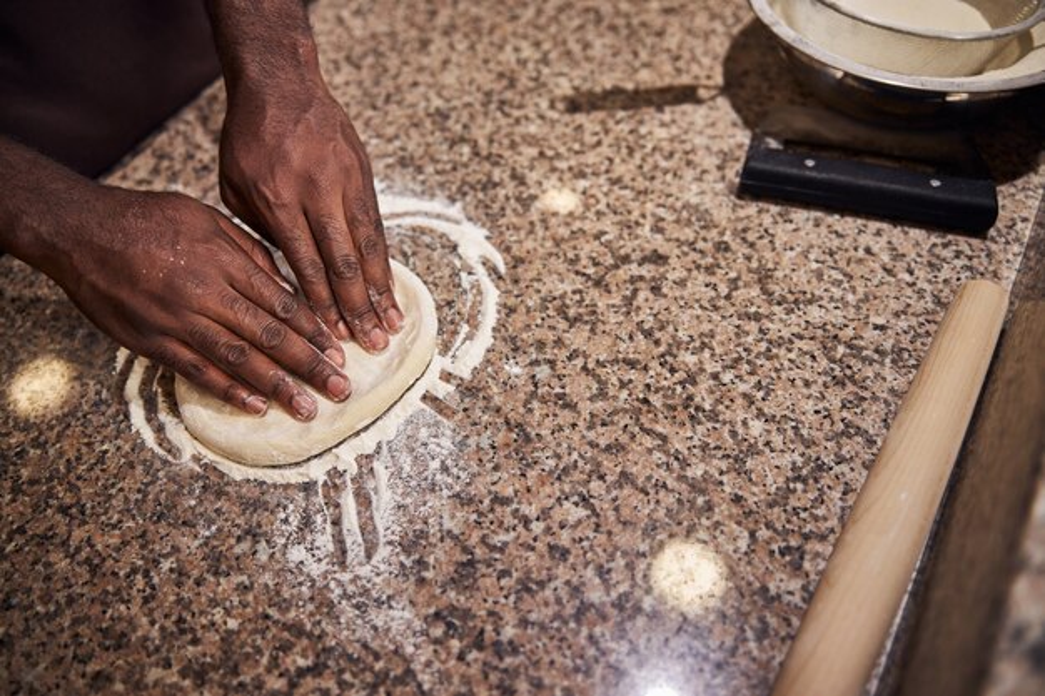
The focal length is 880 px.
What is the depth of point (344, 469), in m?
0.545
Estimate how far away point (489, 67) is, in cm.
78.3
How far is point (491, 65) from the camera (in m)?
0.784
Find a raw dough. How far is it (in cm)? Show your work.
Position in the image: (331, 416)
Opposite edges: (214, 449), (434, 336)
Size in pixels = sqrt((434 - 214)^2 + (449 - 336)^2) = 247 px
Real size: about 15.5 cm
Depth = focal length * real size / size in pixels = 880 * 15.5 / 247 = 55.2 cm
